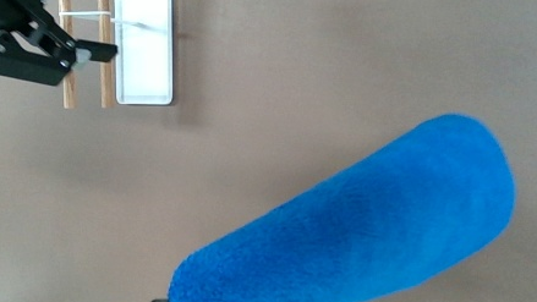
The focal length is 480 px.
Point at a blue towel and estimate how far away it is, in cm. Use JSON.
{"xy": [421, 203], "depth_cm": 19.9}
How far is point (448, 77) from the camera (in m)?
0.47
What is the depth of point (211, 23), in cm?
63.2
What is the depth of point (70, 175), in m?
0.84
